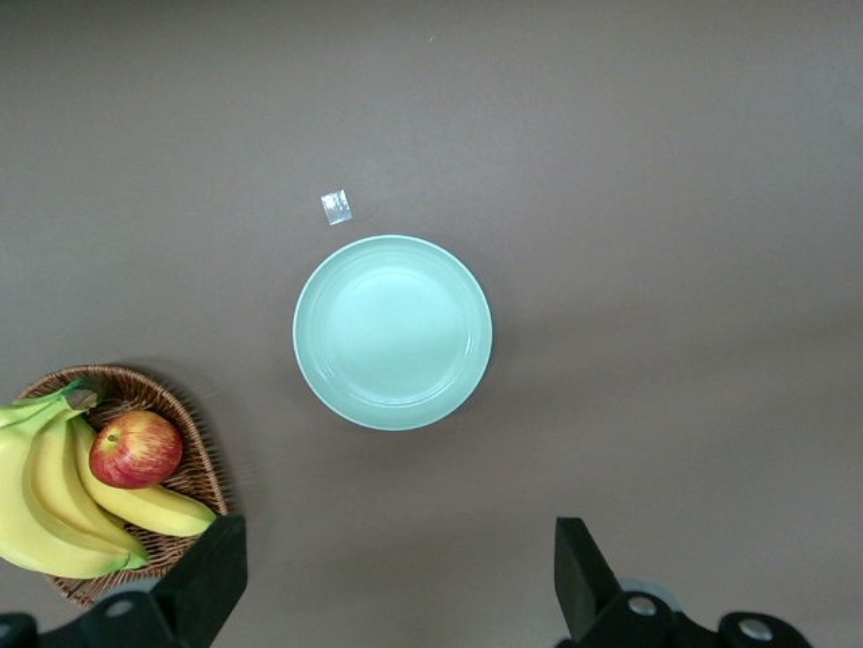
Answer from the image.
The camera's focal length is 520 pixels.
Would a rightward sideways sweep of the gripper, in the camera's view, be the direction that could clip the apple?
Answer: no
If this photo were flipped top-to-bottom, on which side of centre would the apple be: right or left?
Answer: left
